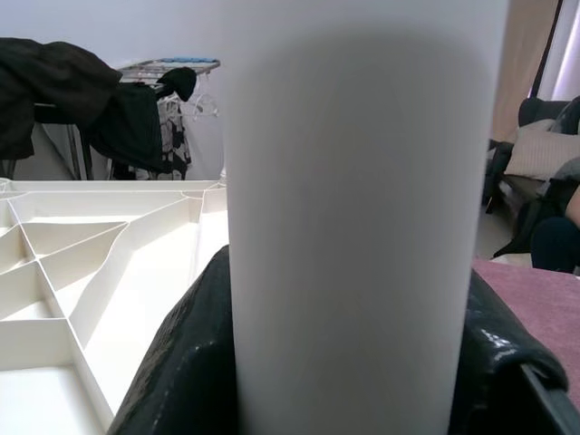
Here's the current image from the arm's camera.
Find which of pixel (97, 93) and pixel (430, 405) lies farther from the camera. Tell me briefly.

Between pixel (97, 93) and pixel (430, 405), the more distant from the lens is pixel (97, 93).

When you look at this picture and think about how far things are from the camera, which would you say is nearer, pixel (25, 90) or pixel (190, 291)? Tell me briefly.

In the comparison between pixel (25, 90) and pixel (190, 291), the closer to the camera is pixel (190, 291).

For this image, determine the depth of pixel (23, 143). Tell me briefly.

Measured from the camera, pixel (23, 143) is 81.4 cm away.

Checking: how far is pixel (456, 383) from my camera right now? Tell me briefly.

In camera coordinates, pixel (456, 383) has a depth of 5.8 cm.

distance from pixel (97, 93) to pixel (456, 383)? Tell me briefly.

The segment joining pixel (97, 93) and pixel (456, 383) has a length of 101.3 cm.

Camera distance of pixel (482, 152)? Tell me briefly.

Pixel (482, 152) lies at roughly 5.9 cm from the camera.

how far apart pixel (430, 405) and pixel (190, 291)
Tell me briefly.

The segment joining pixel (430, 405) and pixel (190, 291) has a length of 4.5 cm.

